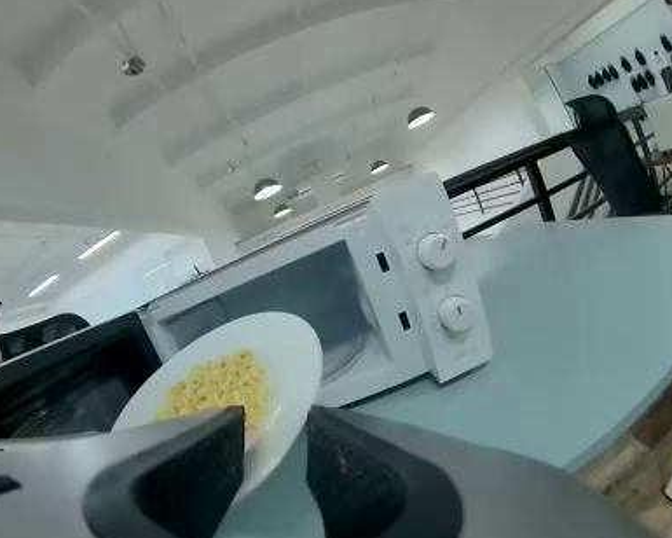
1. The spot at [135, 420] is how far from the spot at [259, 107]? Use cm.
Close to 468.7 cm.
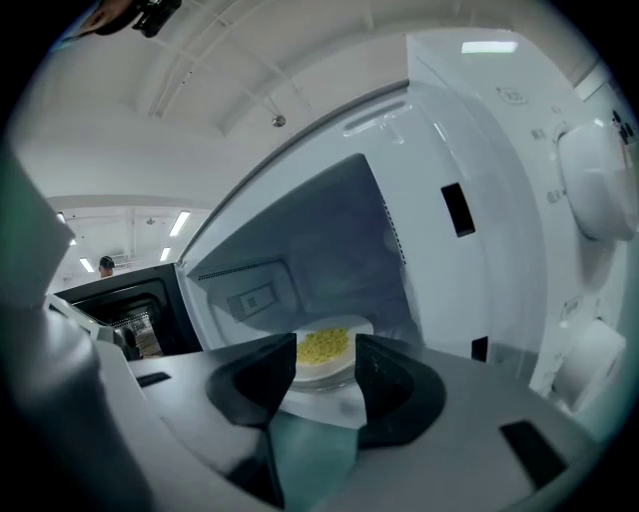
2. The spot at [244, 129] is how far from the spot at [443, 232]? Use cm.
Close to 333.3 cm.
